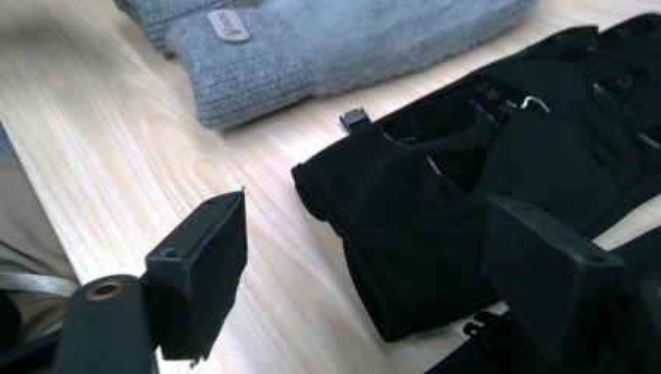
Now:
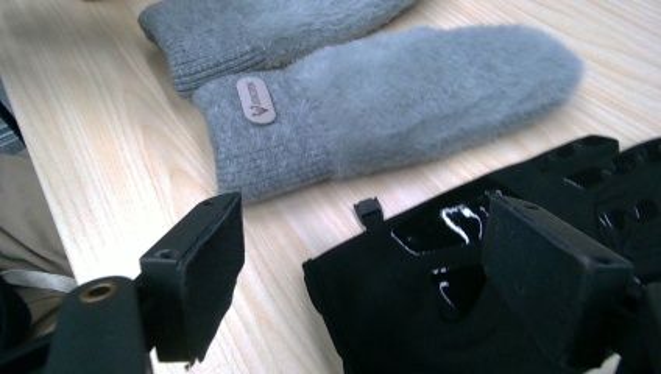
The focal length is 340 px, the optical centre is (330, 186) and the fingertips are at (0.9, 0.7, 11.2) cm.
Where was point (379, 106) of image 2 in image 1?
[353, 15]
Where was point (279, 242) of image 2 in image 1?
[266, 161]
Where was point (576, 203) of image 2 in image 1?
[565, 77]
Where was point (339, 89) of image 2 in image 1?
[311, 9]
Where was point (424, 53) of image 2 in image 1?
out of view
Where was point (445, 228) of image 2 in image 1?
[436, 121]
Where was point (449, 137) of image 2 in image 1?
[428, 41]
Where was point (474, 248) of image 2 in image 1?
[469, 135]
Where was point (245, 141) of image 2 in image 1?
[220, 54]
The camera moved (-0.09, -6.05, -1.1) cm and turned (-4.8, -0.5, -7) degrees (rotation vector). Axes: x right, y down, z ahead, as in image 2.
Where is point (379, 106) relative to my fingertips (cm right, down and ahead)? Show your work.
Match in image 1: (353, 15)
Lens distortion: small
Corrected for the turn = (353, 15) rotated by (4.8, 0.5, 7) degrees = (381, -18)
Disparity in y = -18 - 106 = -124 px
Pixels from centre = -18 - 186 = -204 px
Depth = (focal length * move down - pixels from centre * move ahead) / disparity = (340 * (-6.05) - (-204) * (-1.1)) / (-124) = (-2057 - 224.4) / (-124) = -2281.4 / (-124) = 18.4 cm
Right of the camera = (x - centre x) * depth / focal length = (379 - 330) * 18.4 / 340 = 2.7 cm
Down from the camera = (y - centre y) * depth / focal length = (106 - 186) * 18.4 / 340 = -4.3 cm
Offset = (right, down, depth) - fingertips = (2.7, -4.3, 18.4) - (0.9, 0.7, 11.2) = (1.8, -5.0, 7.2) cm
Would closing now pinch that exact spot? no
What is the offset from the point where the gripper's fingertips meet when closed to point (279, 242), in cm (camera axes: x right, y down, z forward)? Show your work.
Match in image 1: (266, 161)
Lens distortion: small
Corrected for the turn = (266, 161) rotated by (4.8, 0.5, 7) degrees = (274, 125)
Disparity in y = 125 - 242 = -117 px
Pixels from centre = 125 - 186 = -61 px
Depth = (focal length * move down - pixels from centre * move ahead) / disparity = (340 * (-6.05) - (-61) * (-1.1)) / (-117) = (-2057 - 67.1) / (-117) = -2124.1 / (-117) = 18.2 cm
Right of the camera = (x - centre x) * depth / focal length = (279 - 330) * 18.2 / 340 = -2.7 cm
Down from the camera = (y - centre y) * depth / focal length = (242 - 186) * 18.2 / 340 = 3.0 cm
Offset = (right, down, depth) - fingertips = (-2.7, 3.0, 18.2) - (0.9, 0.7, 11.2) = (-3.6, 2.3, 7.0) cm
Would closing now pinch that exact spot? no
